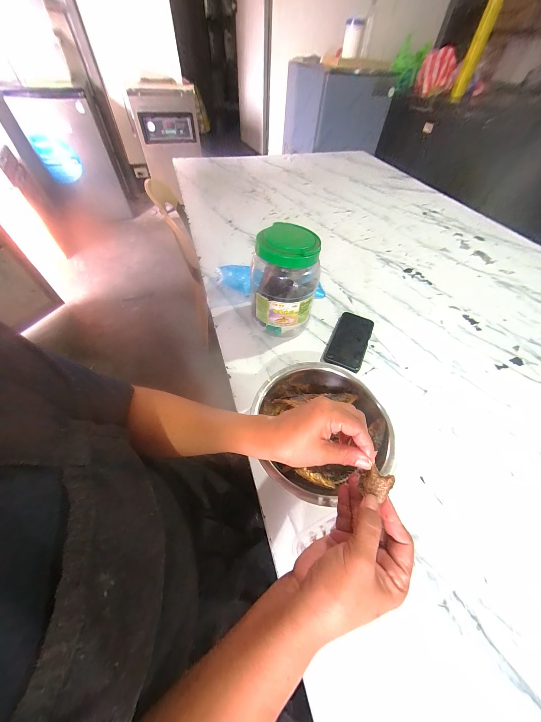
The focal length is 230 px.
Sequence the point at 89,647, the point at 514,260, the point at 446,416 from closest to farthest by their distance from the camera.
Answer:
the point at 89,647 → the point at 446,416 → the point at 514,260

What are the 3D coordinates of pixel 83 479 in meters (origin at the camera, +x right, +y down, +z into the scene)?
(-0.132, 0.084, 0.166)

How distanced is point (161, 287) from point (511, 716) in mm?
2119

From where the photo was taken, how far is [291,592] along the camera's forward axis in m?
0.203

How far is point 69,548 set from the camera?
13.7 cm

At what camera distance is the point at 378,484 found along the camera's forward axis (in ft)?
0.769

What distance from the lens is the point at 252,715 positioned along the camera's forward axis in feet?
0.544

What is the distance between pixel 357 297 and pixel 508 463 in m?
0.462

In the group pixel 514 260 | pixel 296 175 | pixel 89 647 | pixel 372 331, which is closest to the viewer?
pixel 89 647

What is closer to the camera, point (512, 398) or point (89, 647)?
point (89, 647)

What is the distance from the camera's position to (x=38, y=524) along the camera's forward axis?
145 mm

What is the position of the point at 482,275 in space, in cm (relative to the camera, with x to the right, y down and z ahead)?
(69.6, -28.1, 77.1)

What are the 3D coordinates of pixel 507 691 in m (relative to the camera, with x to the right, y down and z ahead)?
(0.260, 0.362, 0.257)

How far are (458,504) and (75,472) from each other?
50.2 centimetres

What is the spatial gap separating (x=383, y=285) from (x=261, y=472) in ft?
2.054

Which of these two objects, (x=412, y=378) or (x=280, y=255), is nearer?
(x=280, y=255)

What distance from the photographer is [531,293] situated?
2.400 ft

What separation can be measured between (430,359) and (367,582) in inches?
19.15

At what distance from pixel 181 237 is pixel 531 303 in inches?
45.63

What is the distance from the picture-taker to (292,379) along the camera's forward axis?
41.0 cm

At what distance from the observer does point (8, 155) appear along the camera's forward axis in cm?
167.9

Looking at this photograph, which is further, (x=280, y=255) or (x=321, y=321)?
(x=321, y=321)

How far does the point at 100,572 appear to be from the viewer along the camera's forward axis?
5.88 inches
